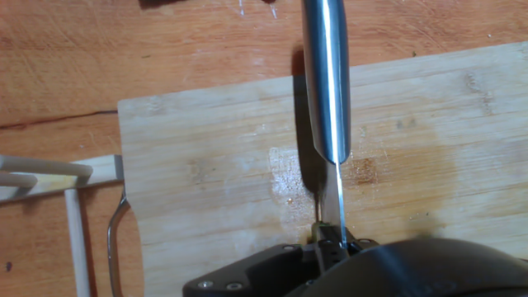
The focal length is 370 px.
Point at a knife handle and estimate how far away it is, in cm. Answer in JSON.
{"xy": [323, 11], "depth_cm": 18.9}
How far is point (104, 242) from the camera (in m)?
0.29
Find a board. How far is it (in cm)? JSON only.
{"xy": [223, 160], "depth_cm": 28.1}
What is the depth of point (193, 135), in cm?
28.4
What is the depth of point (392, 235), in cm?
26.6
